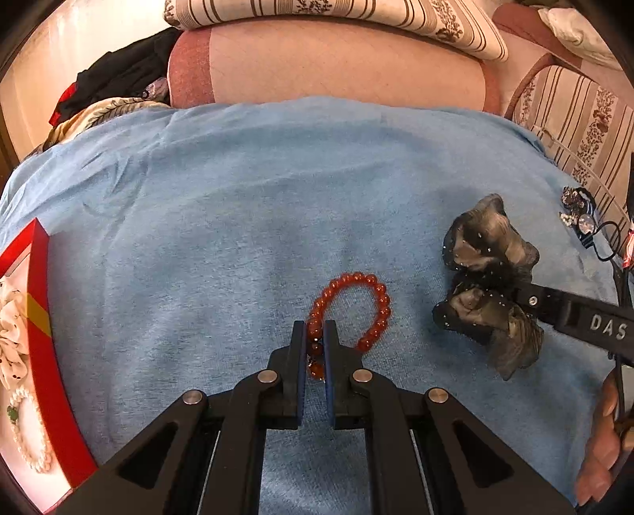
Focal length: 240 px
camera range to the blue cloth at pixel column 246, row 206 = 170 millimetres
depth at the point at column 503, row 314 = 93 millimetres
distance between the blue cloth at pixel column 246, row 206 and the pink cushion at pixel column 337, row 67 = 375 millimetres
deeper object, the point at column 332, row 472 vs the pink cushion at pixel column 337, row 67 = the pink cushion at pixel column 337, row 67
